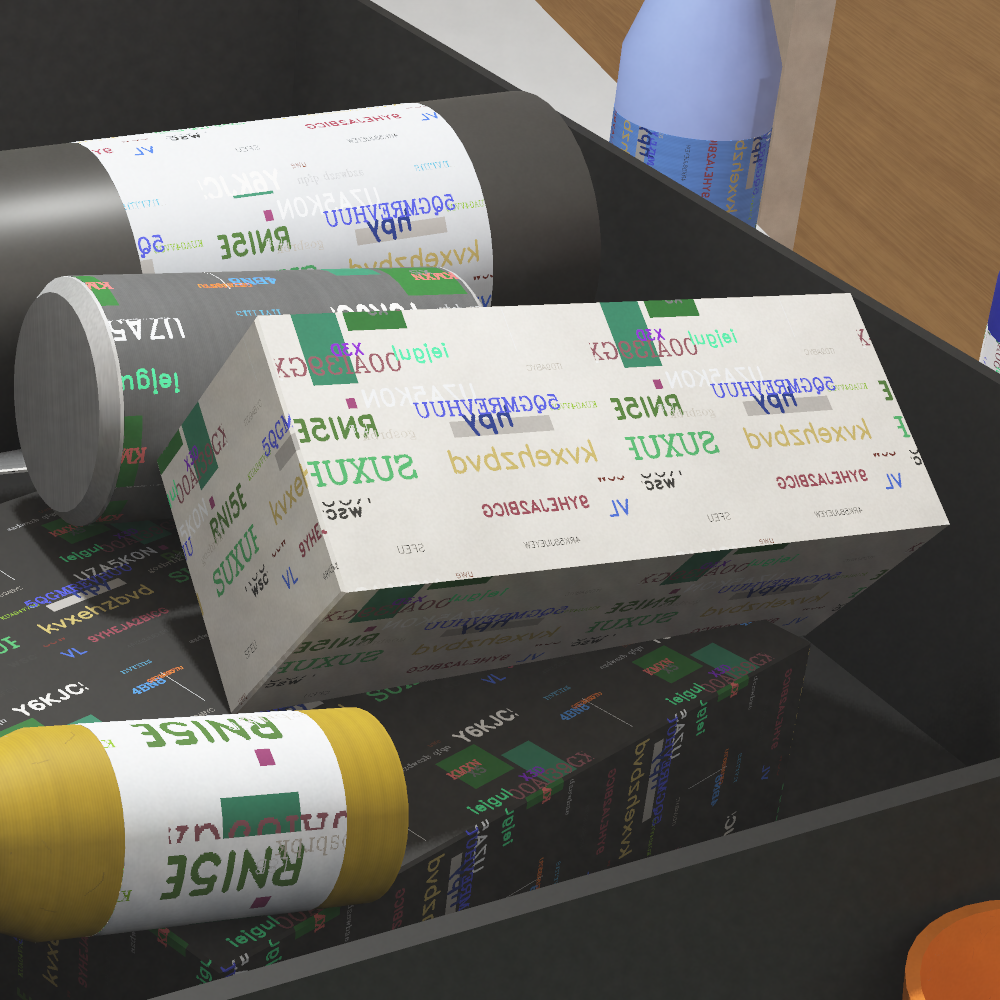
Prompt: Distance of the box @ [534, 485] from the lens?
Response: It's roughly 0.550 m from the lens.

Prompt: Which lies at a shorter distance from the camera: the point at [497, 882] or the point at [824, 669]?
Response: Going with the point at [497, 882].

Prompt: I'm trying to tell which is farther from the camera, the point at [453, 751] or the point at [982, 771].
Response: The point at [453, 751], I'd say.

